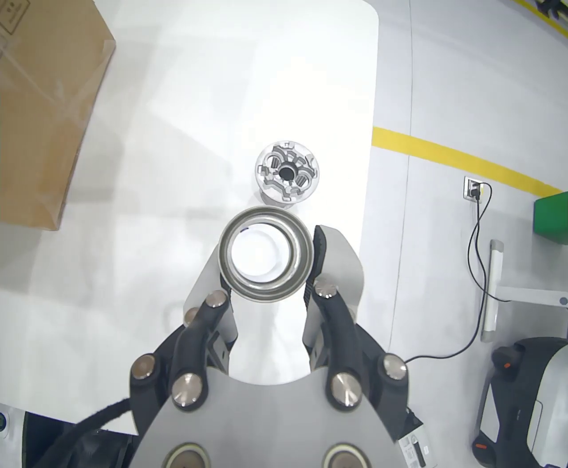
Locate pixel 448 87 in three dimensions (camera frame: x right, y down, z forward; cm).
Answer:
(94.3, -82.0, 108.7)

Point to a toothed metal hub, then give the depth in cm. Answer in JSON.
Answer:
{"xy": [288, 172], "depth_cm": 19.5}

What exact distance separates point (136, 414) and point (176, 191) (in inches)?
8.54

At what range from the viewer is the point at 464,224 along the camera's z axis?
3.240 feet

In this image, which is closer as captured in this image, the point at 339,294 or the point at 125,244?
the point at 339,294

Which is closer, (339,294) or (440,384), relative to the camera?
(339,294)

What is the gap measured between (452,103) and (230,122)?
1.427 metres

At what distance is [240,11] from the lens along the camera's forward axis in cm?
26.0

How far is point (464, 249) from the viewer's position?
965 millimetres

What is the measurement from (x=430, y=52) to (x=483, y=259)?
1175mm

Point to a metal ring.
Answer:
(266,290)

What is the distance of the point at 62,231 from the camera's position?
0.724 feet

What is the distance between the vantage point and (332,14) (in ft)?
0.915

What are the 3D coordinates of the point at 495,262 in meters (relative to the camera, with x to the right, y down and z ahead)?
(1.046, 0.134, 0.967)

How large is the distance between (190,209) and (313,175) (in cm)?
14.1

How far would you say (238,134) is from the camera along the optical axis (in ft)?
0.822

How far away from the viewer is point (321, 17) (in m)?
0.276

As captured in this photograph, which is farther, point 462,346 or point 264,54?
point 462,346

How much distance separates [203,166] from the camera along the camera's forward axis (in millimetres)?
243
